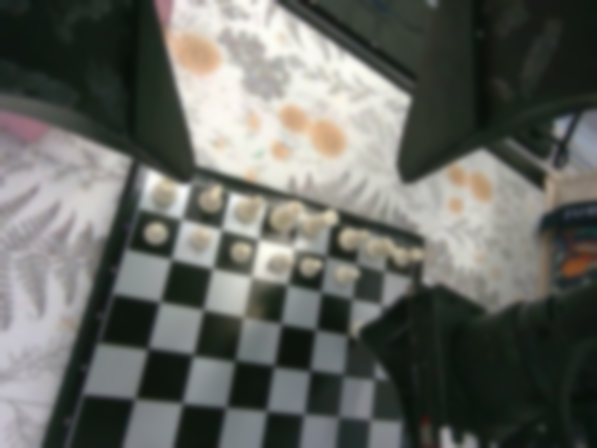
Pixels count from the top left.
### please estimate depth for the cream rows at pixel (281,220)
Its depth is about 30.2 cm.

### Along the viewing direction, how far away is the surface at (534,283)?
Close to 45.4 cm.

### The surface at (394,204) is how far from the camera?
38.9 cm, roughly.

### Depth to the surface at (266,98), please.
It's about 35.4 cm away.

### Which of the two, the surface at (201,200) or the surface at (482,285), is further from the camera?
The surface at (482,285).

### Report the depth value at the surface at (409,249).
Approximately 36.1 cm.

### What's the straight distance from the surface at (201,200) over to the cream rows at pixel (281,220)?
~6.6 cm

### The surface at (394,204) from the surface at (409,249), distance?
approx 5.4 cm

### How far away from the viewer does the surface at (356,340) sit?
31.8 cm or so.

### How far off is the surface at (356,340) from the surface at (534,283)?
Roughly 28.4 cm in a straight line.

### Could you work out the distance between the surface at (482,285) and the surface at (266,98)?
That's roughly 31.6 cm.

